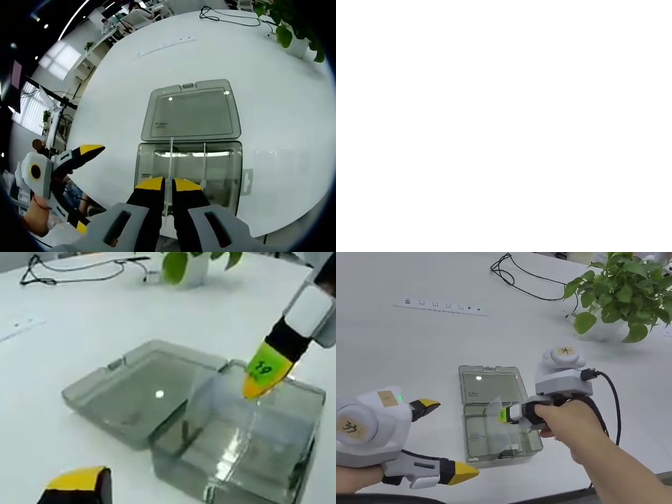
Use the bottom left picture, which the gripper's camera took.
Input: How far away does the box at (240,443) sit from the point where this was shot?
Output: 25.2cm
Input: Checking: how far is the surface at (142,452) from my camera right now?
Output: 24.4cm
Input: What distance is the surface at (193,438) from the camera at?
Output: 25.7cm
Input: Is the surface at (236,367) more in the foreground than the surface at (68,336)? (Y/N)
Output: Y
Input: Compute the norm of the vector from the surface at (100,307) to the surface at (236,367).
Output: 36.5cm
